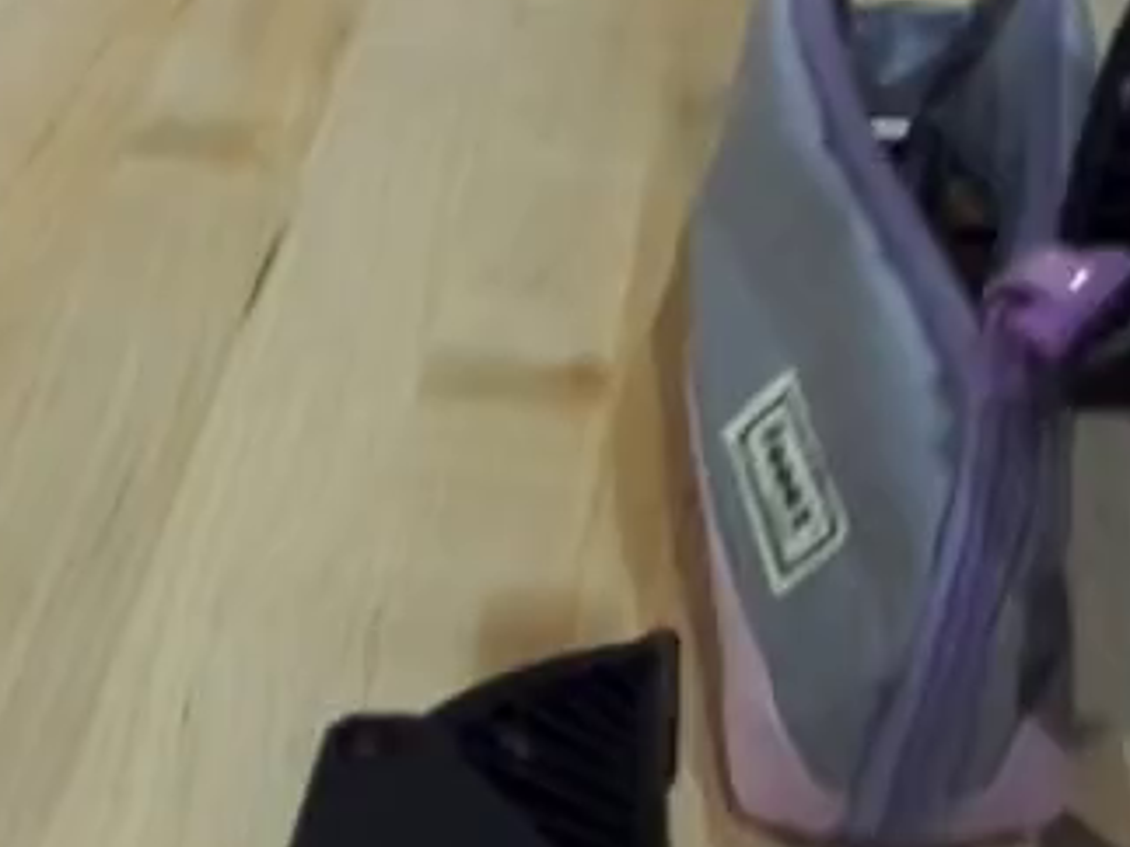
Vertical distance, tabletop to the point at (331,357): 0.0 inches.
